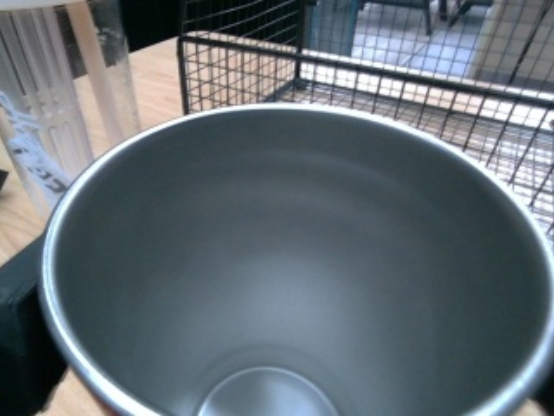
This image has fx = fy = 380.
point x=539, y=203 depth (from camera) = 11.9 inches.
range to point x=16, y=144 = 6.6 inches.
how much farther point x=509, y=169 is than point x=104, y=92 = 6.5 inches.
point x=54, y=163 z distance from camera = 6.8 inches.
point x=539, y=203 → point x=38, y=56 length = 13.3 inches.
point x=2, y=40 camera range = 5.4 inches.
